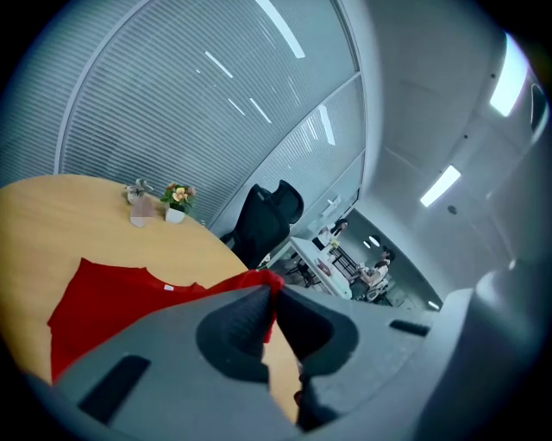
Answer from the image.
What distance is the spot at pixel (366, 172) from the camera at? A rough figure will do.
7ft.
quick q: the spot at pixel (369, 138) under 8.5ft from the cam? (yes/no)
Yes.
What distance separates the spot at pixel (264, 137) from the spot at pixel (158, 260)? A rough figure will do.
3ft.
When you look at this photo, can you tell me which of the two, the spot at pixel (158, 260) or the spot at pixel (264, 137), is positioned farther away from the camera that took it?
The spot at pixel (264, 137).
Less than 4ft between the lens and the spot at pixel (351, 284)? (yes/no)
No.
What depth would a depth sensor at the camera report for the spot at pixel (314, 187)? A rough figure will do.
5ft.
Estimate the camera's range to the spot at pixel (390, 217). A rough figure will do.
9ft.
